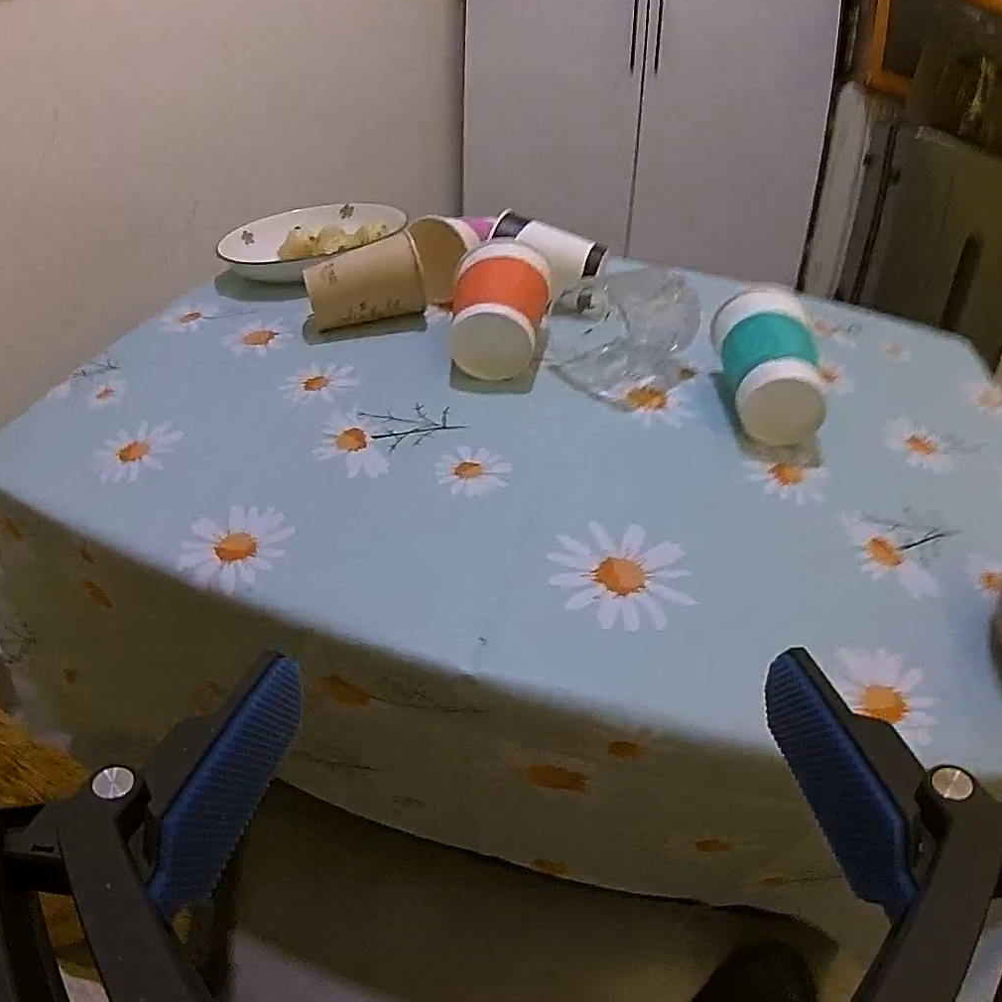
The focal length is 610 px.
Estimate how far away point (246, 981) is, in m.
0.404
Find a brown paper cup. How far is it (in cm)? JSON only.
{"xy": [374, 281], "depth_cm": 43.0}
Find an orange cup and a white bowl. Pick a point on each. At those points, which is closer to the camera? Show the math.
Orange cup: pixel (500, 281), depth ≈ 38.9 cm
White bowl: pixel (252, 245), depth ≈ 58.8 cm
Depths: 38.9 < 58.8
Closer to the camera: orange cup
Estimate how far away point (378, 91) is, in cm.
115.2
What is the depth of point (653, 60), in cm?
128.5
